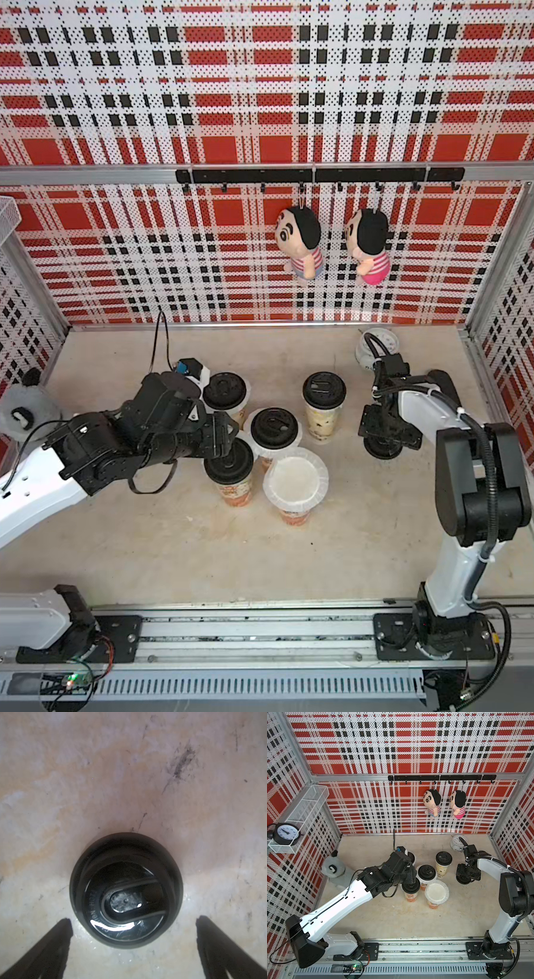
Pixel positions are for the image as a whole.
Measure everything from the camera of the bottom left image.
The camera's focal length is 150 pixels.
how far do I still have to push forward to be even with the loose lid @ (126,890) Approximately 0.7 in.
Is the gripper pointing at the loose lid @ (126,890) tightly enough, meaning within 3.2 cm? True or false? True.
